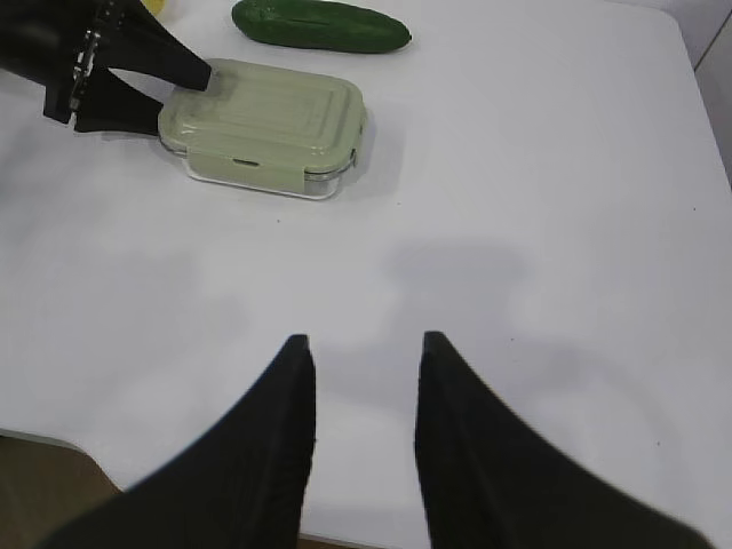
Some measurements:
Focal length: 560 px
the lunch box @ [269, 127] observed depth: 417mm.
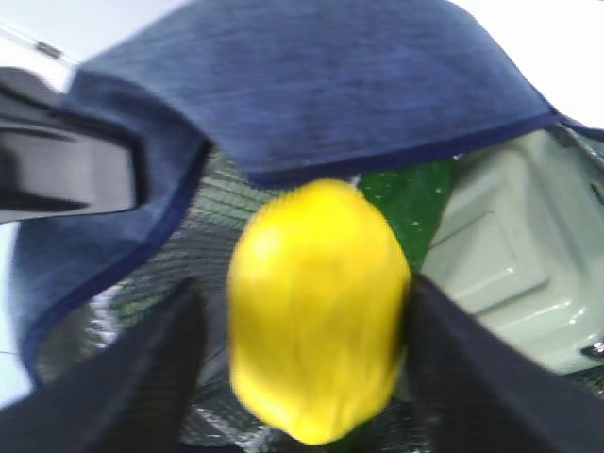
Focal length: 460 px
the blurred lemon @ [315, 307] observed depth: 103mm.
